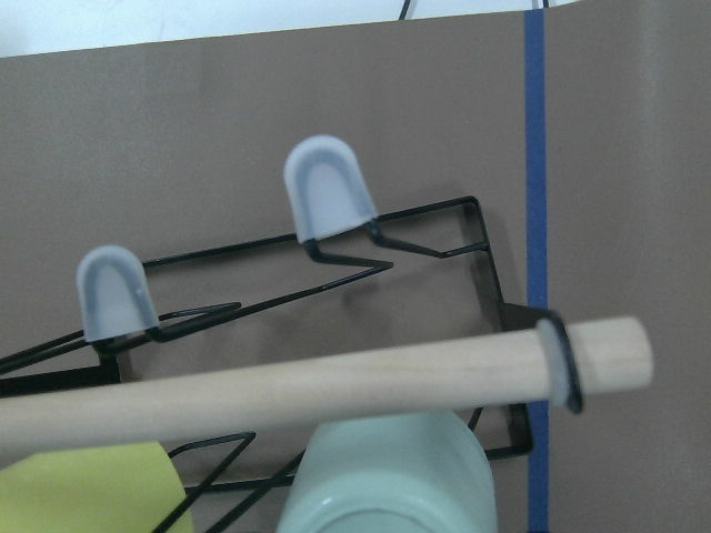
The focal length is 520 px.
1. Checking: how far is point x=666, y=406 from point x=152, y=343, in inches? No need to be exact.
11 inches
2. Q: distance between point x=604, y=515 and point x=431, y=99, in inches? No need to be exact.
9 inches
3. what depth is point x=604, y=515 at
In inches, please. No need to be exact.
10 inches
